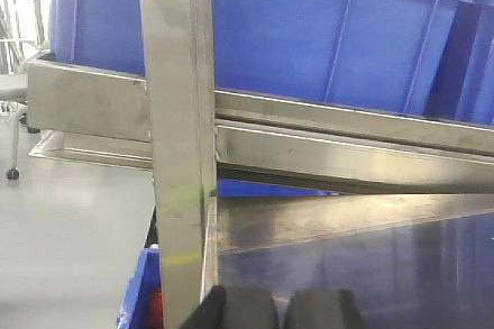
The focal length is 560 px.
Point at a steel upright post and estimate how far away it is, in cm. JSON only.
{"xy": [180, 119], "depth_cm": 56.1}
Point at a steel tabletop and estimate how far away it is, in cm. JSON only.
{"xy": [458, 322], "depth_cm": 36.7}
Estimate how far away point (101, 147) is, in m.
0.611
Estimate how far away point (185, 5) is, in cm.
52.3
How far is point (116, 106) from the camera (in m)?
0.586
